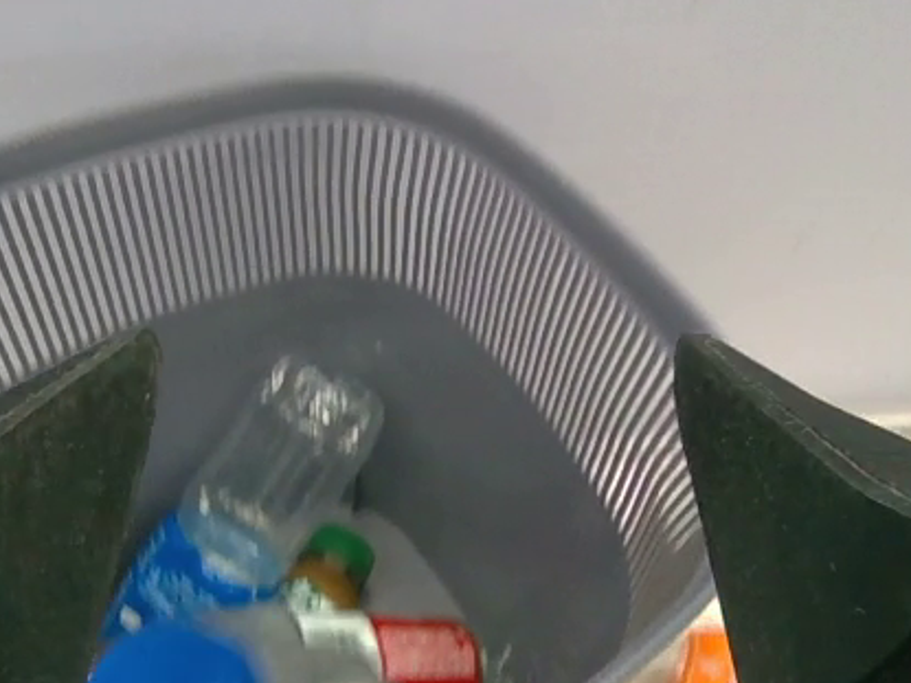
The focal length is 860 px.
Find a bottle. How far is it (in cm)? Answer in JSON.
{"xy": [299, 442], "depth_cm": 39.3}
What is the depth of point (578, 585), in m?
0.330
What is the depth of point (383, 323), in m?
0.401
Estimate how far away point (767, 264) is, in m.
0.491
